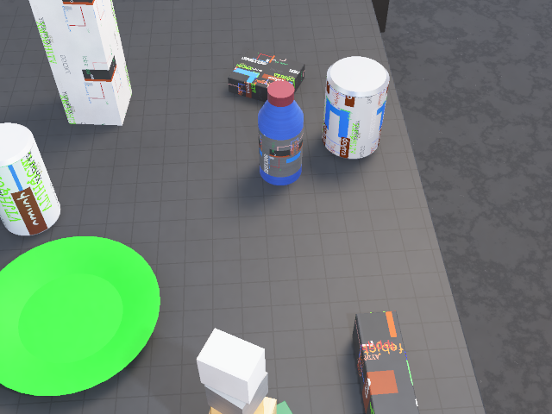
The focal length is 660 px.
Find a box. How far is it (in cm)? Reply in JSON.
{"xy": [262, 73], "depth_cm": 91.2}
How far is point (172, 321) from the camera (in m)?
0.692
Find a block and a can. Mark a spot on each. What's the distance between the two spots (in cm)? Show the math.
Block: pixel (231, 366), depth ~ 45.4 cm
Can: pixel (354, 107), depth ~ 77.2 cm
Offset across the image ~ 25.6 cm
Depth offset = 77.2 - 45.4 = 31.8 cm
Distance = sqrt(offset across the image**2 + depth offset**2) = sqrt(25.6**2 + 31.8**2) = 40.8 cm
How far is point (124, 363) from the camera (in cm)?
64.2
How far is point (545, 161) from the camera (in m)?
1.972
